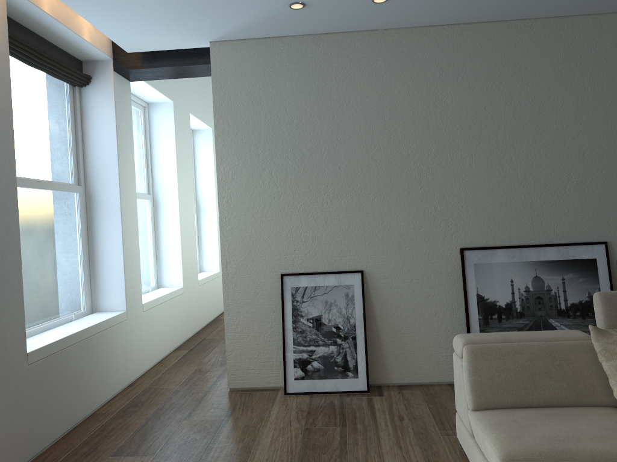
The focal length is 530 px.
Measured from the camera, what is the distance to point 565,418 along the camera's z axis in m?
2.63

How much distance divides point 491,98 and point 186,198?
13.5 feet

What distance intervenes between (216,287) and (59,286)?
13.4ft

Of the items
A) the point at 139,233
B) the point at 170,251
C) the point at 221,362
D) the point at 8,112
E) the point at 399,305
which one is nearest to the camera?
the point at 8,112

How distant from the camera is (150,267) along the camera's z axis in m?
6.54

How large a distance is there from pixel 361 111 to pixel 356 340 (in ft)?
6.28

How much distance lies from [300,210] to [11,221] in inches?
85.2

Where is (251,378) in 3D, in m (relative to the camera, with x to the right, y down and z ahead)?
(-0.49, 1.27, 4.60)

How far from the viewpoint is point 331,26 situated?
4333 millimetres

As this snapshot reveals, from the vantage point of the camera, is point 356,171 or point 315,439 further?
point 356,171

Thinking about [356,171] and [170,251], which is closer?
[356,171]

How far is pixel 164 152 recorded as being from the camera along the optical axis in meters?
6.69

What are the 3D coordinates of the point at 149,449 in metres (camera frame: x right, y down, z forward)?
(-1.03, 1.41, 3.46)

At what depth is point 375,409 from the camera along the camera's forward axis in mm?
3969

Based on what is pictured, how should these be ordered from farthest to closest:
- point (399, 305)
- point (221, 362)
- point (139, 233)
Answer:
1. point (139, 233)
2. point (221, 362)
3. point (399, 305)

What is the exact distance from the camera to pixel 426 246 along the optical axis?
448cm

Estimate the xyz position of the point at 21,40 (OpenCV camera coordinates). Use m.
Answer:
(-2.06, -1.37, 3.84)

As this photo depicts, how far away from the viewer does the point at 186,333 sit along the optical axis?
22.1 feet

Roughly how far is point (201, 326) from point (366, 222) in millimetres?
3825

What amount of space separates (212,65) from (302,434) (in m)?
3.05

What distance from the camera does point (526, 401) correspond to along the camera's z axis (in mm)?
2789

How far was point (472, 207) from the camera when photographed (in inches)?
175
